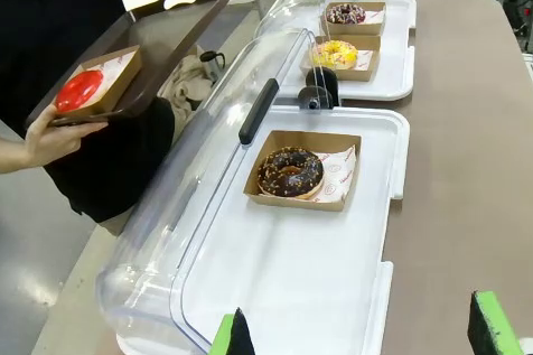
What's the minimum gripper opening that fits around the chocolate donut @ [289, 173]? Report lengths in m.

0.092 m

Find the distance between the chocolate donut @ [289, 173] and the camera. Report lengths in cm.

55.8 cm

